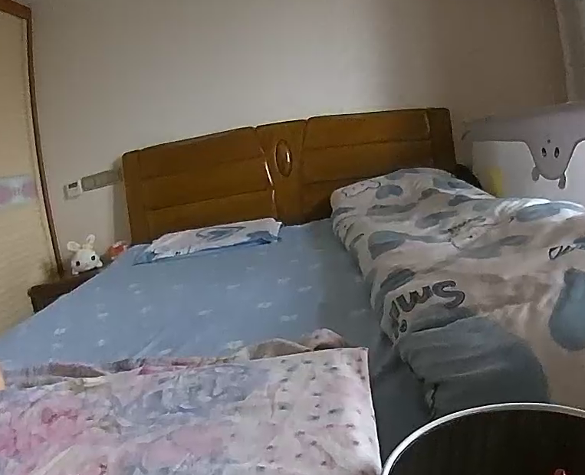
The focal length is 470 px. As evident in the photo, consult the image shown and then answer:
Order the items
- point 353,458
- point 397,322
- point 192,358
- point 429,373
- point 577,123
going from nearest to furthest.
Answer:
point 353,458, point 429,373, point 397,322, point 192,358, point 577,123

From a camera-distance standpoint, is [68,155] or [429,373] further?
[68,155]

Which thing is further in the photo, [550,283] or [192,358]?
[192,358]

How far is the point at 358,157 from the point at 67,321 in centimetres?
166.5

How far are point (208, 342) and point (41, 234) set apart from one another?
7.088 feet

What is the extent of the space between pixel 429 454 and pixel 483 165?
1995mm

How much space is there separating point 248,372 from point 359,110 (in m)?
2.150

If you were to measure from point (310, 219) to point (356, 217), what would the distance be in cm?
73.4

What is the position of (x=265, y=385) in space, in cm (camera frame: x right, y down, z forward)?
(-3.0, 15.7, 48.6)

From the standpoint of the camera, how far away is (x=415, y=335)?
0.539 metres

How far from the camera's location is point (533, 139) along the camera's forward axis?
4.920 ft

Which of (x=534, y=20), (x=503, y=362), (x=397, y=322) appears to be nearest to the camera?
(x=503, y=362)

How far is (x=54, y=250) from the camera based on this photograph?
2.679 m

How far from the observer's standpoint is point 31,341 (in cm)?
112.9

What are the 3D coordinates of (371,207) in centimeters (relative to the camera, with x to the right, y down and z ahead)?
(33.2, -13.4, 200.4)

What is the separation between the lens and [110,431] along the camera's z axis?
0.433m

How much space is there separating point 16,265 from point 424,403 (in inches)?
96.29

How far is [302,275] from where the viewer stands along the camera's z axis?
4.517 feet

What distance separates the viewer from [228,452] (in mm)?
366

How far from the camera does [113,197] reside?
261.2 cm

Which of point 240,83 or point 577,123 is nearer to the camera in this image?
point 577,123

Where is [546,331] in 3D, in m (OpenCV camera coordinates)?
(0.266, 0.089, 0.438)

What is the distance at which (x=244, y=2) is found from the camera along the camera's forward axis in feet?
8.024
